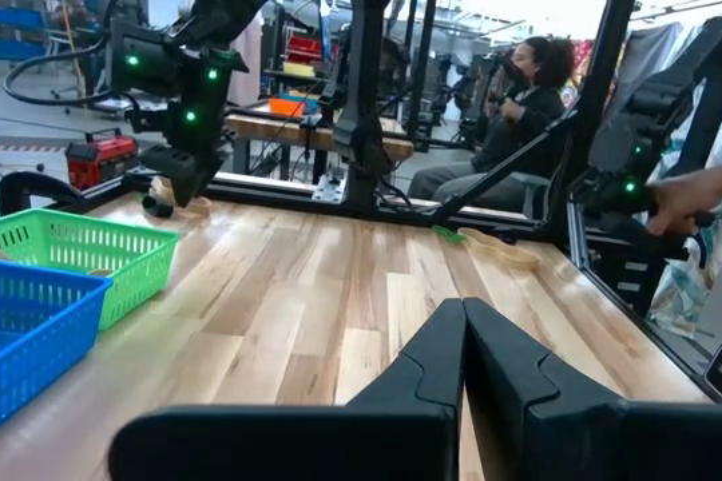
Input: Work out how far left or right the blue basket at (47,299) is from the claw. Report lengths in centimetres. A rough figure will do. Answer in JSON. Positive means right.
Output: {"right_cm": -30}
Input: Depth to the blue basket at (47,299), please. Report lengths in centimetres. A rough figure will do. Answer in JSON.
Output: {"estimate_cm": 33}
